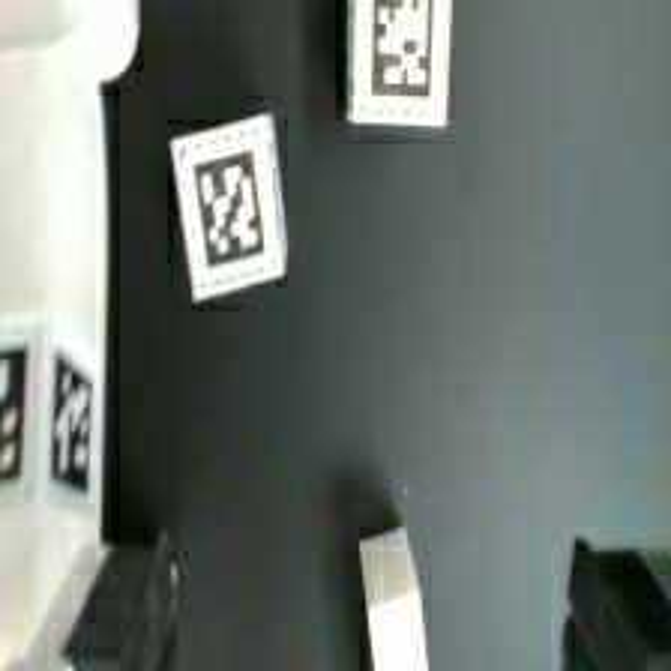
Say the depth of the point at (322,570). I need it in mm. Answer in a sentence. Measured from the camera, the point at (322,570) is 212 mm away.
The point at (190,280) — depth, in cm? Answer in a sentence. In camera coordinates, the point at (190,280) has a depth of 19.0 cm.
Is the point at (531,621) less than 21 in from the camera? yep
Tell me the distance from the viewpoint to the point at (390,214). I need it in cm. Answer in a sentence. The distance from the camera to the point at (390,214) is 19.1 cm.
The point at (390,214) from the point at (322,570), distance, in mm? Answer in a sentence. Taking depth into account, the point at (390,214) and the point at (322,570) are 94 mm apart.
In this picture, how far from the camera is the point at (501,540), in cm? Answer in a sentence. Looking through the camera, the point at (501,540) is about 21.5 cm away.
